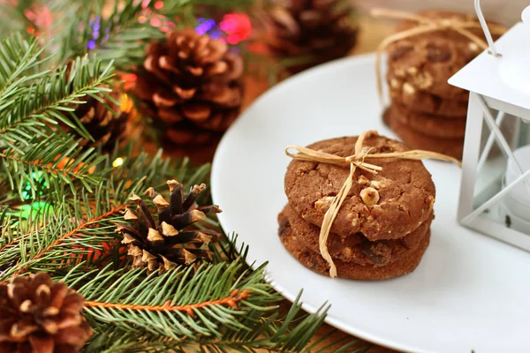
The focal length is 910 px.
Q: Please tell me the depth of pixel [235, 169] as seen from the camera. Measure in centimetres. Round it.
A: 48 cm
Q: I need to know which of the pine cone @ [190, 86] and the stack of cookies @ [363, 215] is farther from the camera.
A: The pine cone
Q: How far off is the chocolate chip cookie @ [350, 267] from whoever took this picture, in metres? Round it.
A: 0.41 m
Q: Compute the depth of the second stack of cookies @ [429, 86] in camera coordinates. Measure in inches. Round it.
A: 18 in
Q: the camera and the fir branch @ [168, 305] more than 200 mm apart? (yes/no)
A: Yes
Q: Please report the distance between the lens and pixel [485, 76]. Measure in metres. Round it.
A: 0.41 m
